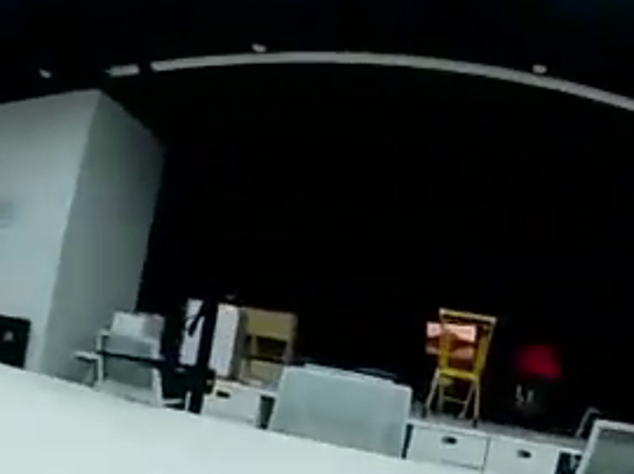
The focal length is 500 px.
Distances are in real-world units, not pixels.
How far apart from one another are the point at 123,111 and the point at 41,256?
3.845 feet

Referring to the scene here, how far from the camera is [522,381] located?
3544mm

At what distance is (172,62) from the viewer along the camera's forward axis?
289.9cm

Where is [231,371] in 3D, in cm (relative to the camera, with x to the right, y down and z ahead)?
(-44.3, 71.4, 253.1)

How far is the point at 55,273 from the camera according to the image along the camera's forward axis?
8.380ft

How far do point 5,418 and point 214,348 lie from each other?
1.914 meters

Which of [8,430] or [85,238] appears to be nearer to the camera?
[8,430]

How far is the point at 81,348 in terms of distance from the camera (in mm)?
2810

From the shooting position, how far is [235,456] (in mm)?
763

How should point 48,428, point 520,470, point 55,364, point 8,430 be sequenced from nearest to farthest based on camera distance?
point 8,430
point 48,428
point 520,470
point 55,364

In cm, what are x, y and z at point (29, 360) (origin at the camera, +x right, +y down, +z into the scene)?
(-162.6, 68.7, 242.4)

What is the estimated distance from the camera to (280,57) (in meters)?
2.853

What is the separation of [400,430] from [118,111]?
2677mm

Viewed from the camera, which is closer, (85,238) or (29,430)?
(29,430)

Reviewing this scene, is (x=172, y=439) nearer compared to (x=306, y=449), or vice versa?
(x=172, y=439)

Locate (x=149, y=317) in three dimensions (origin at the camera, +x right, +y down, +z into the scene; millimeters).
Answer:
(-931, 450, 2626)

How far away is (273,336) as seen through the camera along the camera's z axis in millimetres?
3221

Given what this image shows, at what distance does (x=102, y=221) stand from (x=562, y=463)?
9.942ft

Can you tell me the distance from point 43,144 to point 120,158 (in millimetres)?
542

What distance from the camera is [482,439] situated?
2.140 metres

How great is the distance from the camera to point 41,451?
1.656 ft

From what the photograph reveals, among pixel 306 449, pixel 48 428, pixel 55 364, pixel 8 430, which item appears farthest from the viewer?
pixel 55 364

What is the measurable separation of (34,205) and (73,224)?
0.296m
